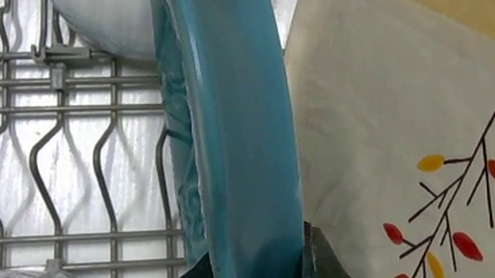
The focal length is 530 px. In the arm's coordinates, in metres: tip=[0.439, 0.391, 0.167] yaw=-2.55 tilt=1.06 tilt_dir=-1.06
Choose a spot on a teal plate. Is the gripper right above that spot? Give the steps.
Teal plate: pixel (225, 100)
Where the gripper would land: (273, 238)
Gap right in the picture ≈ -0.014 m
Gap up in the picture ≈ 0.022 m
Picture right, in the arm's axes = (cos(yaw), sin(yaw)) = (cos(-2.55), sin(-2.55)) = (-0.830, -0.558)
Picture up, in the arm's axes = (-sin(yaw), cos(yaw)) = (0.558, -0.830)
Move = gap right * picture right + gap up * picture up = -0.014 * (-0.830, -0.558) + 0.022 * (0.558, -0.830) = (0.024, -0.010) m
New position = tip + move = (0.439, 0.391) + (0.024, -0.010) = (0.463, 0.381) m
Length of the move = sqrt(0.024^2 + (-0.010)^2) = 0.026 m
Lined up (within 0.02 m)? 0.026 >= 0.02, so no
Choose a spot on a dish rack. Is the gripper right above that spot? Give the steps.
Dish rack: pixel (70, 101)
Where the gripper would land: (273, 238)
Gap right in the picture ≈ -0.100 m
Gap up in the picture ≈ 0.083 m
Picture right, in the arm's axes = (cos(yaw), sin(yaw)) = (cos(-2.55), sin(-2.55)) = (-0.830, -0.558)
Picture up, in the arm's axes = (-sin(yaw), cos(yaw)) = (0.558, -0.830)
Move = gap right * picture right + gap up * picture up = -0.100 * (-0.830, -0.558) + 0.083 * (0.558, -0.830) = (0.129, -0.013) m
New position = tip + move = (0.439, 0.391) + (0.129, -0.013) = (0.568, 0.378) m
Length of the move = sqrt(0.129^2 + (-0.013)^2) = 0.130 m
Lined up (within 0.02 m)? 0.130 >= 0.02, so no
